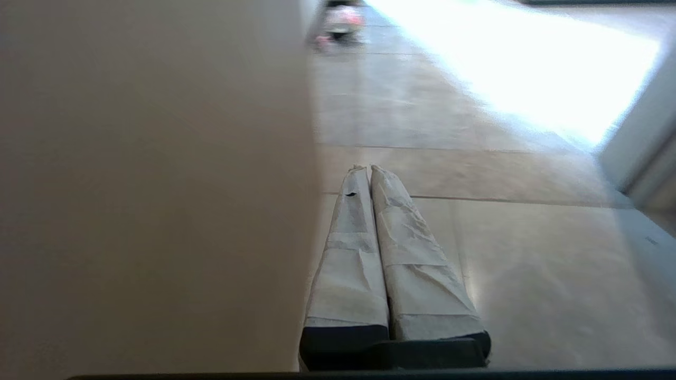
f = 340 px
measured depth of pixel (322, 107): 147 centimetres
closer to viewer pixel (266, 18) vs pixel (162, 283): Pixel (162, 283)
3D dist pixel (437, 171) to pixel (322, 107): 58 centimetres
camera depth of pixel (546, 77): 162 centimetres
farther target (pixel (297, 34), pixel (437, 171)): Pixel (437, 171)
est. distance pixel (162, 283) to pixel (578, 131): 152 centimetres
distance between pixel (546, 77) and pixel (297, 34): 144 centimetres
